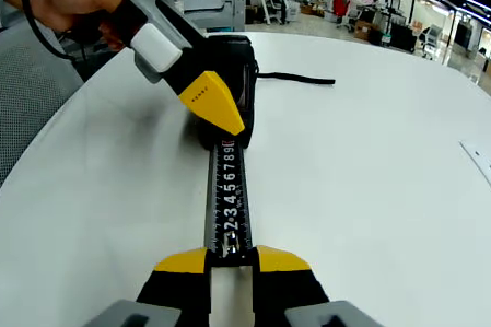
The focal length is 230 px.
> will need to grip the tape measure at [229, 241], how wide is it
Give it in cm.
2.5
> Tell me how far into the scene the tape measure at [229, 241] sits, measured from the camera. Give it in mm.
118
